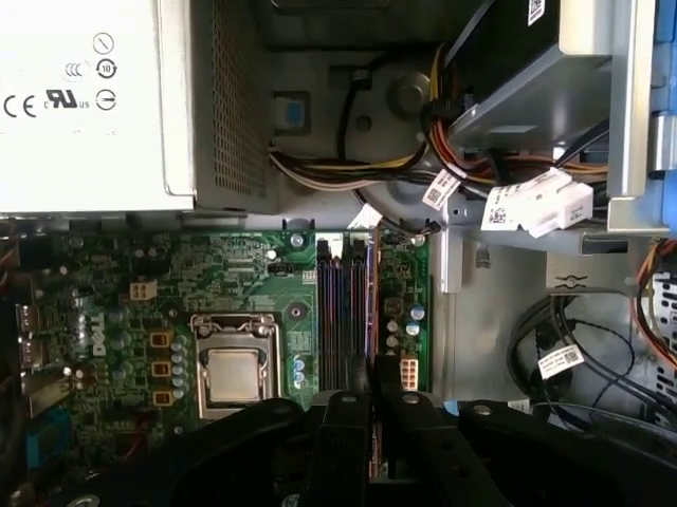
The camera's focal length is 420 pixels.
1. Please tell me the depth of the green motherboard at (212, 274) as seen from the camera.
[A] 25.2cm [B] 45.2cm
A
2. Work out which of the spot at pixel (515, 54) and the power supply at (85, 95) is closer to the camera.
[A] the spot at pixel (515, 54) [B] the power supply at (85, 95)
B
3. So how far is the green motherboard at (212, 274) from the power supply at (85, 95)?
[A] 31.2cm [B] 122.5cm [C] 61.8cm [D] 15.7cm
D
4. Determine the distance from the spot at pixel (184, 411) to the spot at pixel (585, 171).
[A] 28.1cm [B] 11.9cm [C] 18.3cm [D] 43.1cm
A
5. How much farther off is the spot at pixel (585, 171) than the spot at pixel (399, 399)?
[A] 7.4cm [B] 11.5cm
B
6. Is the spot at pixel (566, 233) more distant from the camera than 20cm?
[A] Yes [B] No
B
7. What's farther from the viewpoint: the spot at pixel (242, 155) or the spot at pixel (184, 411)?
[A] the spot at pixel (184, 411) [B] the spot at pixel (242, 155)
A
